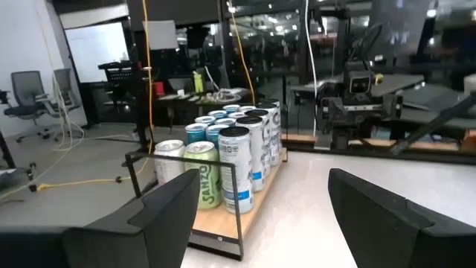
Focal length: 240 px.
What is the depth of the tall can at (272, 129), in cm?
64.1
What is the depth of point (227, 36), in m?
3.389
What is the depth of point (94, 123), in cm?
429.1
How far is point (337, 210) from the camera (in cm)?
9.7
